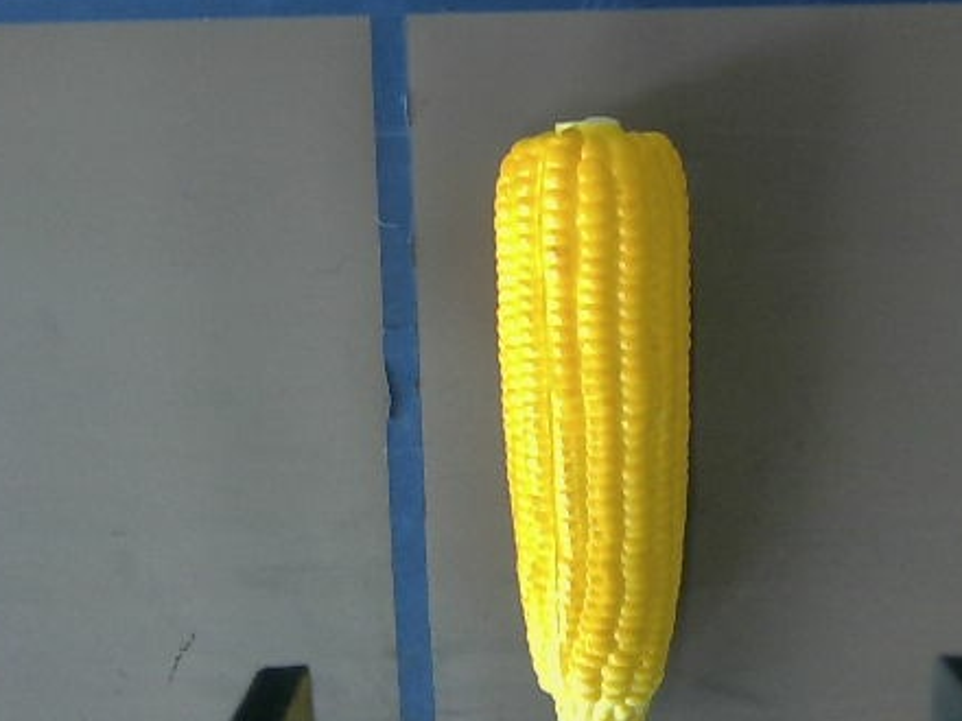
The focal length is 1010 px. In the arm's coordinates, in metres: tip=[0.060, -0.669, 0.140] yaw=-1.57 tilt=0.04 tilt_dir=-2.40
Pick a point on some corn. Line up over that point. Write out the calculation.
Corn: pixel (595, 453)
Where the gripper would land: (572, 496)
Offset right in the picture ≈ 0.005 m
Offset up in the picture ≈ 0.012 m
Picture right, in the arm's axes = (cos(yaw), sin(yaw)) = (cos(-1.57), sin(-1.57)) = (0.001, -1.000)
Picture up, in the arm's axes = (-sin(yaw), cos(yaw)) = (1.000, 0.001)
Move = offset right × picture right + offset up × picture up = 0.005 × (0.001, -1.000) + 0.012 × (1.000, 0.001) = (0.012, -0.005) m
Target = tip + move = (0.060, -0.669) + (0.012, -0.005) = (0.072, -0.674) m
Length of the move = √(0.012² + (-0.005)²) = 0.013 m
Lined up to begin with (within 0.02 m)? 0.013 < 0.02, so yes
